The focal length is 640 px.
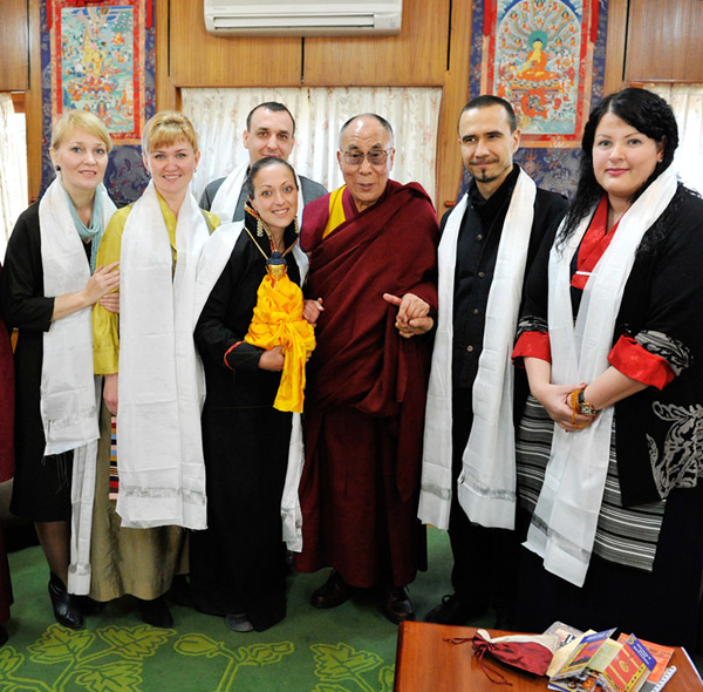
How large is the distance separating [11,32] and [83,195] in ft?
9.98

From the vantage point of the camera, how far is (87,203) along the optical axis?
2.10 meters

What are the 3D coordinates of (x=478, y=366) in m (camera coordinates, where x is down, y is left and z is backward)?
(0.06, -0.39, -2.00)

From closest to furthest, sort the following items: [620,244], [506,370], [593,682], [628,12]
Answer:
[593,682] → [620,244] → [506,370] → [628,12]

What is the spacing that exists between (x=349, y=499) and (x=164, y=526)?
64cm

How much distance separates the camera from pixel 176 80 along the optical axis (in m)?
4.09

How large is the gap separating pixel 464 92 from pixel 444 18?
1.46 feet

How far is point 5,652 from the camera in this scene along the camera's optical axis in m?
1.97

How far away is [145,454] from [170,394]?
203 mm

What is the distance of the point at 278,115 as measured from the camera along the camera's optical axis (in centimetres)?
267

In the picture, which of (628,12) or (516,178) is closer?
(516,178)

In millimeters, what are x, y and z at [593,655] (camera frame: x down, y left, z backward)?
(620, -486, -1291)

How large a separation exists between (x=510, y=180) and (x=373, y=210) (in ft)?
1.44

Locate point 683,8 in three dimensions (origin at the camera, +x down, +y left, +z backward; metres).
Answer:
(-1.98, -1.95, -3.77)

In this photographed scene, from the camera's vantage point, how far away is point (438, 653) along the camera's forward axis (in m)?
1.35

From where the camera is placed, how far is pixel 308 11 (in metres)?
3.82

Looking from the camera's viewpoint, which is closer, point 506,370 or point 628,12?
point 506,370

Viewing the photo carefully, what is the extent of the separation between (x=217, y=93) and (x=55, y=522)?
9.70 ft

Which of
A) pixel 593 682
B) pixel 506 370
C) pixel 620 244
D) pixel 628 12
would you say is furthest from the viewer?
pixel 628 12

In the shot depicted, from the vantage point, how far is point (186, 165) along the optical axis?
2.02 m

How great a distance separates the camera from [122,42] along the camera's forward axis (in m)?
4.12

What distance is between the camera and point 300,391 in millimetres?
1952

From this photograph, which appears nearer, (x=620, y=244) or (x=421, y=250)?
(x=620, y=244)
